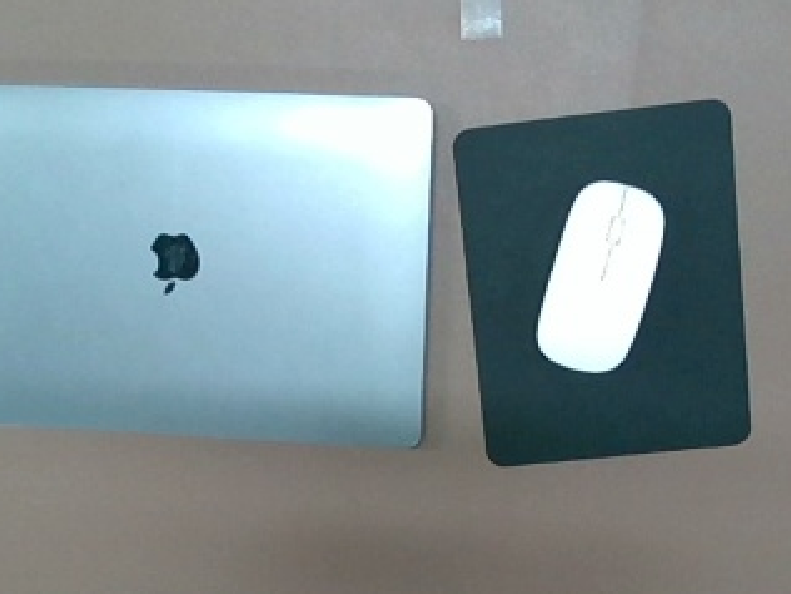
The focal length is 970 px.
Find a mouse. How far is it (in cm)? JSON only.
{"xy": [604, 269], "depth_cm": 57.9}
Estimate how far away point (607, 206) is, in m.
0.573
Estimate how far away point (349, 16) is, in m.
0.571
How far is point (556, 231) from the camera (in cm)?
58.1
